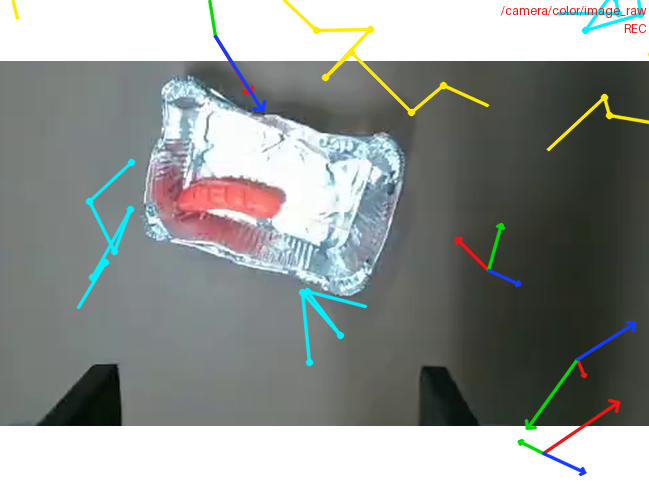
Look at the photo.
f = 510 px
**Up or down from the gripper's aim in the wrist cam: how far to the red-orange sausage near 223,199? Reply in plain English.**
1.6 centimetres up in the tool frame.

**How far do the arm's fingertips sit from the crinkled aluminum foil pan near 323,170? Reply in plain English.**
The gap is 32.8 centimetres.

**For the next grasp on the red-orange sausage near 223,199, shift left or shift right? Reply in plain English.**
Left, judging by the image.

